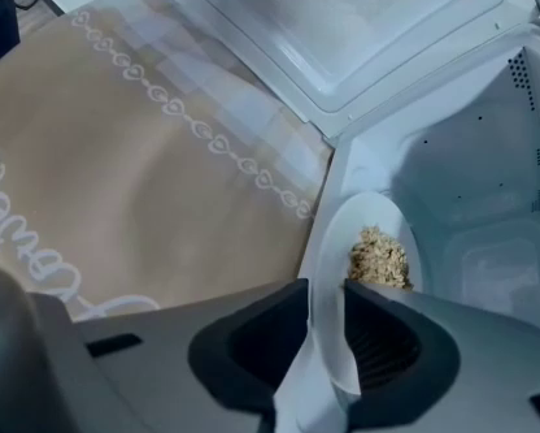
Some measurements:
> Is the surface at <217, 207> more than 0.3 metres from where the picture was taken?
No.
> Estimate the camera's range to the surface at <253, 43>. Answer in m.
0.163 metres.
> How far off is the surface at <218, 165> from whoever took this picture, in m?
0.163 metres.
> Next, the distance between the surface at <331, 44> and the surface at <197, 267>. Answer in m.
0.219 metres.
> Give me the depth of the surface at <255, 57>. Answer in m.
0.175 metres.
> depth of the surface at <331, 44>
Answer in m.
0.133 metres.
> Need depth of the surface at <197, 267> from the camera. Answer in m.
0.147 metres.
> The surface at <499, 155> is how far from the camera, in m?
0.115 metres.
